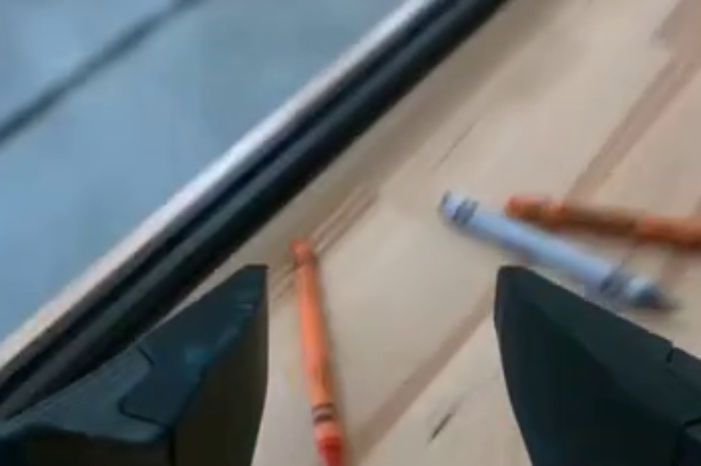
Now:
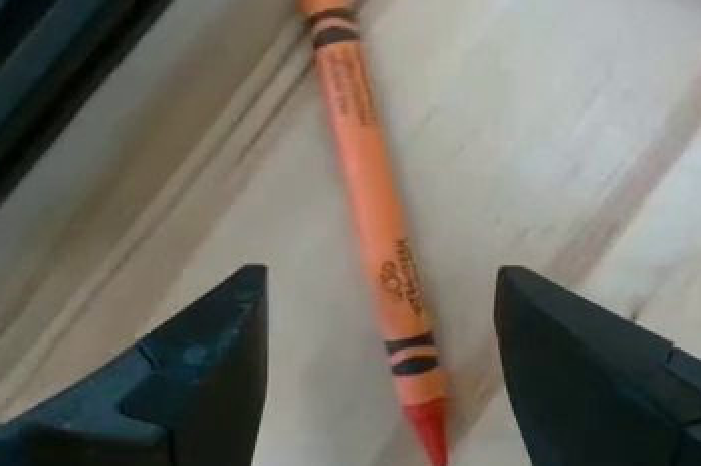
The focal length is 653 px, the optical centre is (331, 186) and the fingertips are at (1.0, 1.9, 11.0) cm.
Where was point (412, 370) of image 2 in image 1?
[325, 420]
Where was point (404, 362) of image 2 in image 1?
[321, 416]
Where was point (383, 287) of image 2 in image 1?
[313, 377]
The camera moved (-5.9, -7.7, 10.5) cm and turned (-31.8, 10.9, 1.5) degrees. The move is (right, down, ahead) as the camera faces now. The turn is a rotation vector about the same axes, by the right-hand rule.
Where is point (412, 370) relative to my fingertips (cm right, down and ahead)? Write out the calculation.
In image 1: (325, 420)
Lens distortion: small
Without the rotation = (325, 420) rotated by (31.8, -10.9, -1.5) degrees = (200, 48)
Parallax in y = 48 - 370 = -322 px
Pixels from centre = 48 - 186 = -138 px
Depth = (focal length * move down - pixels from centre * move ahead) / parallax = (653 * (-7.7) - (-138) * 10.5) / (-322) = (-5028.1 - (-1449)) / (-322) = -3579.1 / (-322) = 11.1 cm
Right of the camera = (x - centre x) * depth / focal length = (412 - 331) * 11.1 / 653 = 1.4 cm
Down from the camera = (y - centre y) * depth / focal length = (370 - 186) * 11.1 / 653 = 3.1 cm
From the fingertips = (right, down, depth) - fingertips = (1.4, 3.1, 11.1) - (1.0, 1.9, 11.0) = (0.4, 1.2, 0.1) cm
Between the fingers? maybe
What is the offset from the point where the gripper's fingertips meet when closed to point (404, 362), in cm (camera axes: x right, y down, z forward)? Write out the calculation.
In image 1: (321, 416)
Lens distortion: small
Without the rotation = (321, 416) rotated by (31.8, -10.9, -1.5) degrees = (195, 44)
Parallax in y = 44 - 362 = -318 px
Pixels from centre = 44 - 186 = -142 px
Depth = (focal length * move down - pixels from centre * move ahead) / parallax = (653 * (-7.7) - (-142) * 10.5) / (-318) = (-5028.1 - (-1491)) / (-318) = -3537.1 / (-318) = 11.1 cm
Right of the camera = (x - centre x) * depth / focal length = (404 - 331) * 11.1 / 653 = 1.2 cm
Down from the camera = (y - centre y) * depth / focal length = (362 - 186) * 11.1 / 653 = 3.0 cm
From the fingertips = (right, down, depth) - fingertips = (1.2, 3.0, 11.1) - (1.0, 1.9, 11.0) = (0.2, 1.1, 0.1) cm
Between the fingers? maybe
